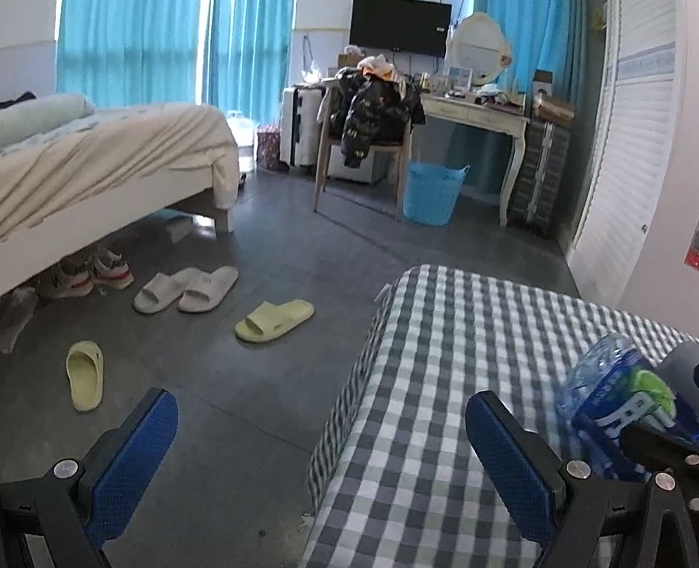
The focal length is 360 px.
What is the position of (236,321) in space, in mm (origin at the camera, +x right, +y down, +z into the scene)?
(-345, 115, 1067)

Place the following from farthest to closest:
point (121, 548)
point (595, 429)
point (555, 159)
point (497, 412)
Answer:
1. point (555, 159)
2. point (121, 548)
3. point (595, 429)
4. point (497, 412)

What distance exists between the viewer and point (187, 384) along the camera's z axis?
82.7cm

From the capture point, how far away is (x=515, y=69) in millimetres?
1998

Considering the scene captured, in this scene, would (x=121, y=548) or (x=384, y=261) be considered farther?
(x=384, y=261)

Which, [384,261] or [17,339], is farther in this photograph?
[384,261]

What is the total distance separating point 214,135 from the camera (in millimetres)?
1280

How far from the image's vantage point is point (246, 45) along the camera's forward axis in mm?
2713

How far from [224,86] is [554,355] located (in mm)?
3602

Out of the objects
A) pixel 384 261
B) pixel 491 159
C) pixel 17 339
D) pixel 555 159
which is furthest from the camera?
pixel 491 159

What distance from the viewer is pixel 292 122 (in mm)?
2420

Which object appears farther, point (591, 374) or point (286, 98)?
point (286, 98)

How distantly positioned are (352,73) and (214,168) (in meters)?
0.772

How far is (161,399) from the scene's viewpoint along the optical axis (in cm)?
9.3

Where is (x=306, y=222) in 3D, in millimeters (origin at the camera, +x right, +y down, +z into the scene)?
(-212, -308, 1795)

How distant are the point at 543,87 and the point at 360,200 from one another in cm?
155.7

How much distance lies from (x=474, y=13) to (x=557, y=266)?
1.762 m

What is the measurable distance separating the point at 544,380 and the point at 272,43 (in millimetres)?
3367

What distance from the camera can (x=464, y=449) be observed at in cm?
19.1

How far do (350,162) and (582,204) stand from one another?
53.55 inches

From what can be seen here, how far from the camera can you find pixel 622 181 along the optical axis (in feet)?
3.841

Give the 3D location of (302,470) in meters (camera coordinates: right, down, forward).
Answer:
(-0.093, 0.394, 0.687)

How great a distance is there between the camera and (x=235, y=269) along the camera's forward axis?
1.298m
